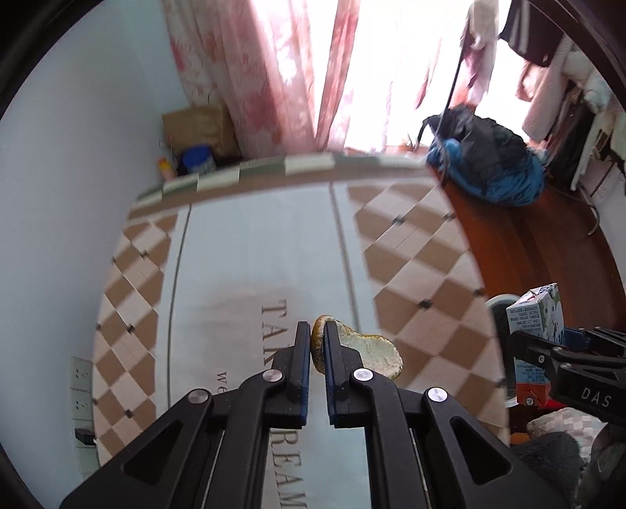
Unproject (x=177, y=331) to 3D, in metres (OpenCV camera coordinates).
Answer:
(-0.164, 0.078, 0.246)

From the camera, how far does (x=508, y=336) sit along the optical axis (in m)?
0.451

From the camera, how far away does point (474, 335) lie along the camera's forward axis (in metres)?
0.224

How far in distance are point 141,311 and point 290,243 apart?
0.226 m

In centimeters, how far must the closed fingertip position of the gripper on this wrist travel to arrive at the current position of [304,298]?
12.9

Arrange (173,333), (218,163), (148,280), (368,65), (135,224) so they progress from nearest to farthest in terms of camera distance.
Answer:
(173,333) → (148,280) → (135,224) → (368,65) → (218,163)

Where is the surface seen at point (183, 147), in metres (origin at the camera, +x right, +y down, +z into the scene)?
(-0.587, -0.526, 0.861)

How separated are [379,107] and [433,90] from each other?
0.284m

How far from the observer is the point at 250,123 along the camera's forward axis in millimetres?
728

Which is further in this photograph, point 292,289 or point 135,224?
point 135,224

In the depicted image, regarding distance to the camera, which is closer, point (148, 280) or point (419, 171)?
point (148, 280)

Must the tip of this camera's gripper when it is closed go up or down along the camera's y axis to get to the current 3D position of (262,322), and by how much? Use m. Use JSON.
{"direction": "down", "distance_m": 0.026}

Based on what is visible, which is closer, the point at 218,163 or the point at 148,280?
the point at 148,280

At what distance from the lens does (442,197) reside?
322 millimetres

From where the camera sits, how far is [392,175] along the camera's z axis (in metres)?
0.345

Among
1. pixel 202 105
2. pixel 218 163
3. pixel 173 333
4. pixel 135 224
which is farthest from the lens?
pixel 218 163

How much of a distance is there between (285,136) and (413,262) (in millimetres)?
793

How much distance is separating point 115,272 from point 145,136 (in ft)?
2.547

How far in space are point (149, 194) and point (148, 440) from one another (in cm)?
46.8

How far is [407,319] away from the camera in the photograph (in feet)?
0.791

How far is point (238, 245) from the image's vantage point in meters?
0.298

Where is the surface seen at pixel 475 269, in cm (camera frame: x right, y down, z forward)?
(20.7, 0.5, 26.3)

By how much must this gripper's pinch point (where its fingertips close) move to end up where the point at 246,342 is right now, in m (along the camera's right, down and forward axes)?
(-0.073, 0.047, 0.109)

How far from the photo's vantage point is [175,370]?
223 mm

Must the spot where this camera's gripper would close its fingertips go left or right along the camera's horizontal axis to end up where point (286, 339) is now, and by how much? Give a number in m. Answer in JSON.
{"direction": "left", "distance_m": 0.030}

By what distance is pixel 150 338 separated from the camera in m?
0.241

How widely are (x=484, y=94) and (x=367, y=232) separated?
0.983 metres
